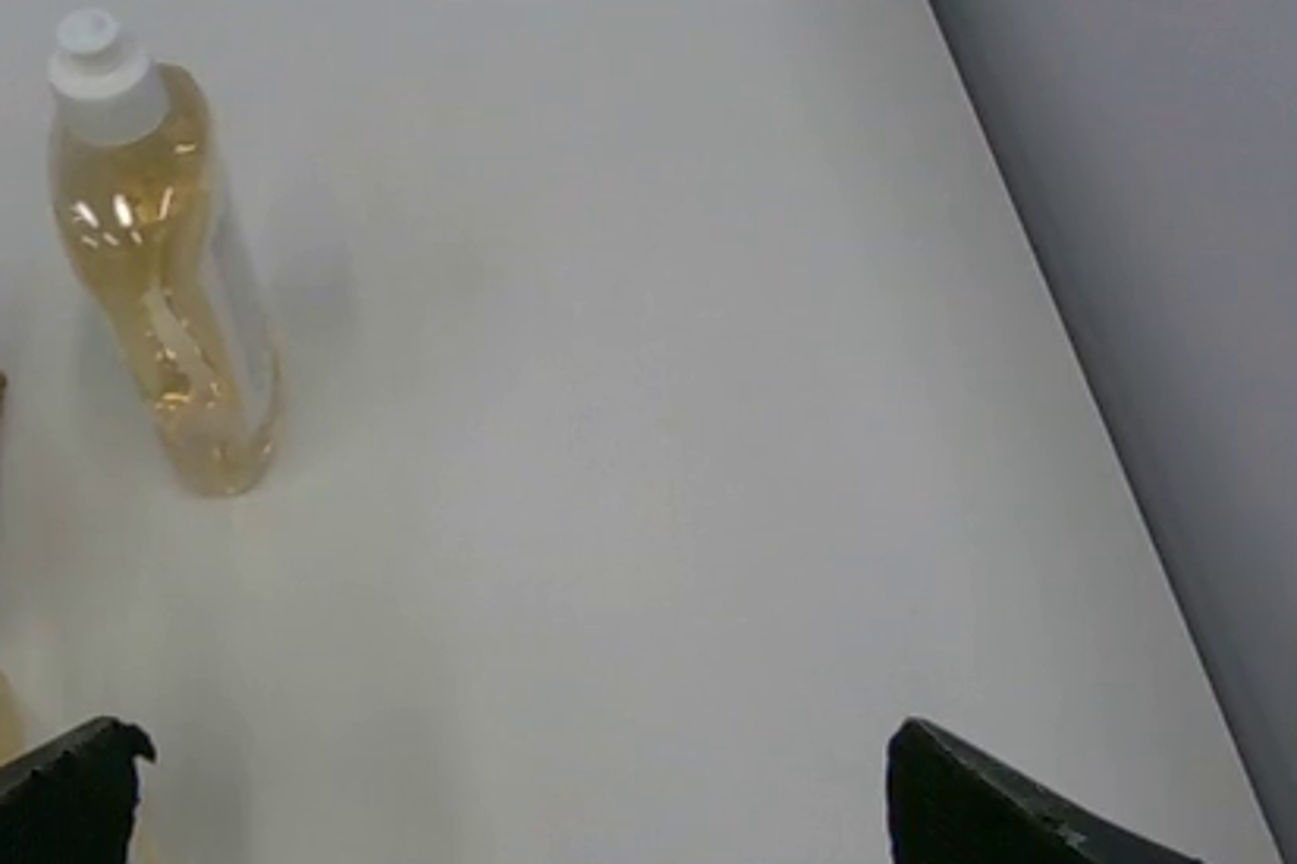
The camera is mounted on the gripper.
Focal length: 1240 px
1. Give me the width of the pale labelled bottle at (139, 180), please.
Maybe 0.055 metres.
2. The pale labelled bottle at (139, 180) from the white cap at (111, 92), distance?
0.027 metres or so.
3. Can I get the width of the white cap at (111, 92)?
That'd be about 0.028 metres.
